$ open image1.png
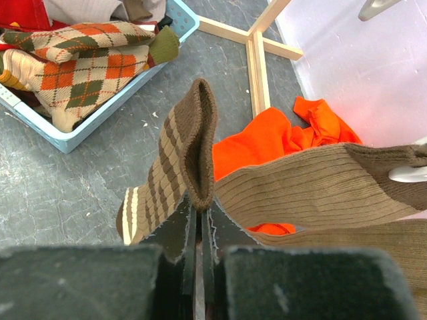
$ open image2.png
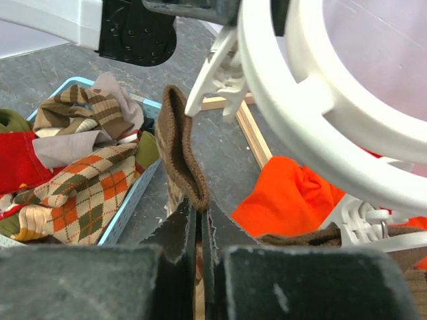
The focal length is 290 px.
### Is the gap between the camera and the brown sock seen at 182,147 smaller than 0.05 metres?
no

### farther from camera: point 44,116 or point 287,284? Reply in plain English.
Probably point 44,116.

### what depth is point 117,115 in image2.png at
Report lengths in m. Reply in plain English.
0.462 metres from the camera.

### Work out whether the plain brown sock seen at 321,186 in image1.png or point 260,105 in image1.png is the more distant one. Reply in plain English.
It's point 260,105 in image1.png.

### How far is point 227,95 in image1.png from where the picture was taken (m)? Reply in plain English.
Point 227,95 in image1.png sits about 0.543 metres away.

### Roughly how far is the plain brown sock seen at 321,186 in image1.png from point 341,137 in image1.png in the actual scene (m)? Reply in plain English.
Roughly 0.456 metres.

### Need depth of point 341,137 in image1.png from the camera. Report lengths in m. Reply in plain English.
Somewhere near 0.576 metres.

